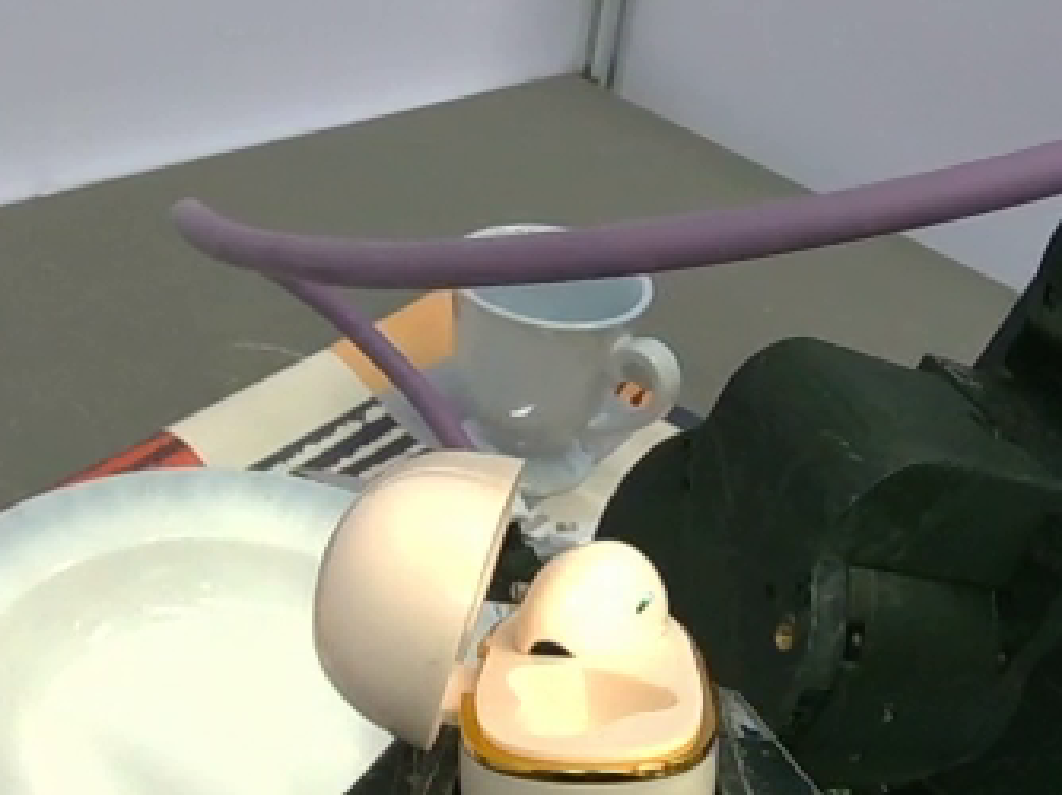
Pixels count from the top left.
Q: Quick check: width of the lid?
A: About 1.4cm
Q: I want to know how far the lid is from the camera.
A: About 10.4cm
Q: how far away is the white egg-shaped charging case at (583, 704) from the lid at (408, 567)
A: About 1.9cm
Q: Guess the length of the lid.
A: About 2.6cm
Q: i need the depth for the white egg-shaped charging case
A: About 10.7cm
